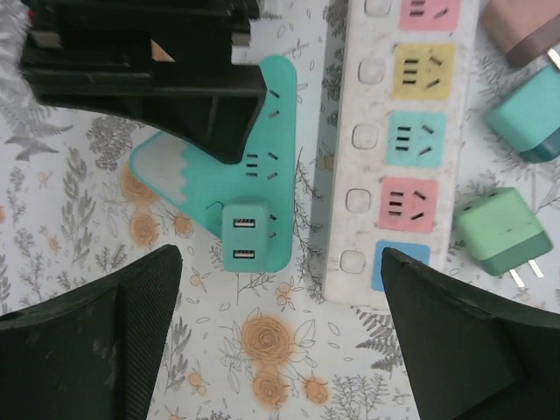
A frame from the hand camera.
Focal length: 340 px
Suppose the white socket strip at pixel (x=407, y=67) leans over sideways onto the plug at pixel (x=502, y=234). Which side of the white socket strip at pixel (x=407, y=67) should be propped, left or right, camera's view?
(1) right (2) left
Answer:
1
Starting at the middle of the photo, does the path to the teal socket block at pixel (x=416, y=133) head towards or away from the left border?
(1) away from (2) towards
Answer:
1
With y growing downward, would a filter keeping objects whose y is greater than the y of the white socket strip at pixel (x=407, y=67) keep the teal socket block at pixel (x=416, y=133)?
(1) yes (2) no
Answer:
1
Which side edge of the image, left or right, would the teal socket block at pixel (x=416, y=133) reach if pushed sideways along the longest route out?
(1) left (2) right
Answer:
1
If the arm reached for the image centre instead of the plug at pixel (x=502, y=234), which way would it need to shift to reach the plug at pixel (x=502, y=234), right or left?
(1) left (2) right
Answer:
2
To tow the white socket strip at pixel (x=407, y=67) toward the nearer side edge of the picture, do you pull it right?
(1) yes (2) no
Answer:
1
